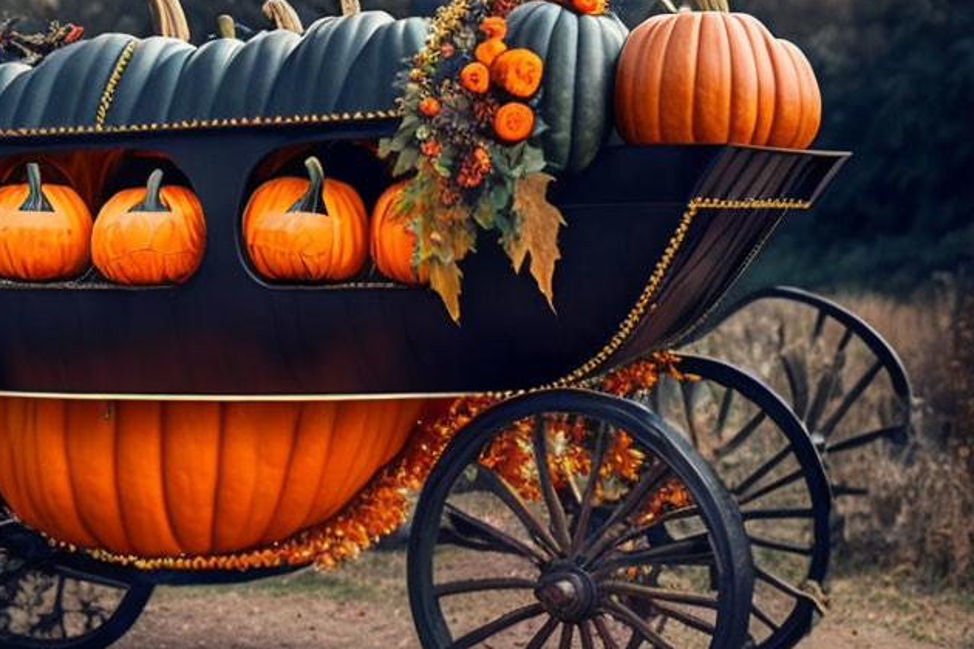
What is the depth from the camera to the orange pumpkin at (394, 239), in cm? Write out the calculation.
Edges: (390, 185), (413, 284)
True span across the view ~ 30.2 cm
Span in pixels = sqrt((413 - 390)**2 + (284 - 185)**2) = 102 px
Focal length ~ 1680 px
Distance = focal length * true span / span in pixels = 1680 * 30.2 / 102 = 497.4 cm
